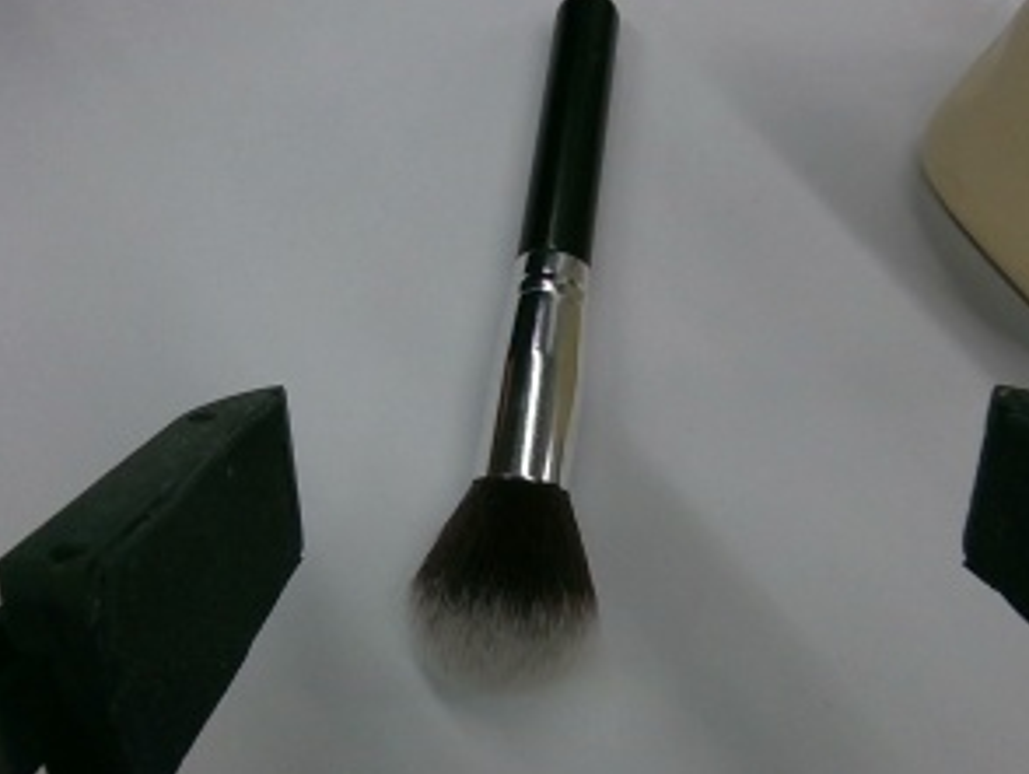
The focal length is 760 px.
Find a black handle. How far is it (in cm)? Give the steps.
Pixel: (579, 78)
Endpoints: (540, 119), (602, 127)
Size in pixels = √((602 − 540)² + (127 − 119)²) = 63 px
Real size ≈ 1.5 cm
Distance = focal length × real size ÷ size in pixels = 760 × 1.5 ÷ 63 = 18.1 cm
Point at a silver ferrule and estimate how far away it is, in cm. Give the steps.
Pixel: (526, 446)
Endpoints: (506, 361), (576, 371)
Size in pixels = √((576 − 506)² + (371 − 361)²) = 71 px
Real size ≈ 1.4 cm
Distance = focal length × real size ÷ size in pixels = 760 × 1.4 ÷ 71 = 15.0 cm
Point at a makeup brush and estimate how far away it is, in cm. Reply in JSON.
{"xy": [502, 586], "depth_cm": 13.3}
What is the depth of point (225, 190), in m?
0.179
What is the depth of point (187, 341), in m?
0.166
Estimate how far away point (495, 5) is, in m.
0.204
